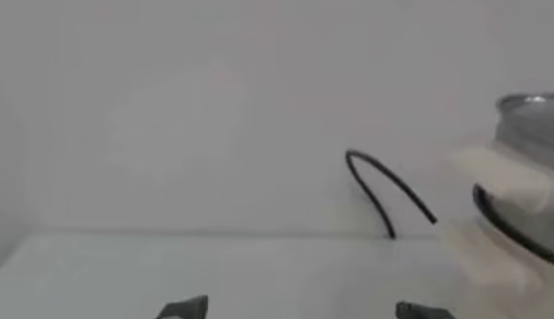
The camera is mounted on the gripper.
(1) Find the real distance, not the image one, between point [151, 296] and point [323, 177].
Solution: 25 centimeters.
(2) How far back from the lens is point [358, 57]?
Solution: 54 centimeters.
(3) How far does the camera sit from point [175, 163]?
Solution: 55 centimeters.
